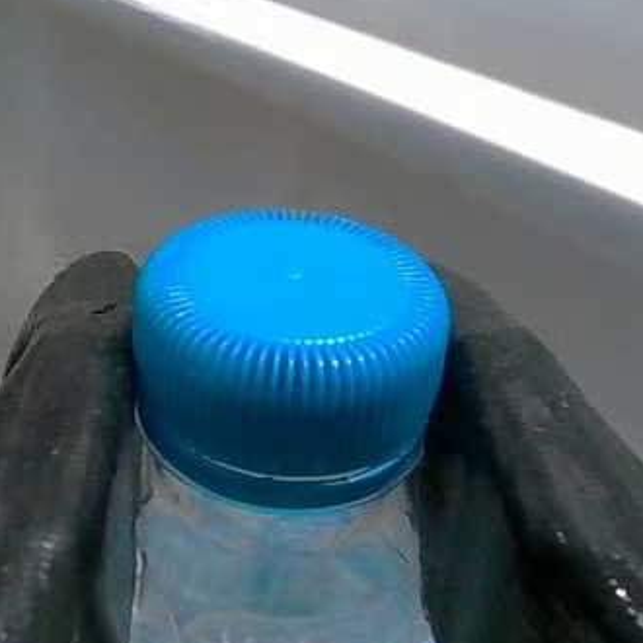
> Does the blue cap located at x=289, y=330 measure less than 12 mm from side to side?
Nope
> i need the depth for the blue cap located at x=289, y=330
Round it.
Maybe 7 cm.
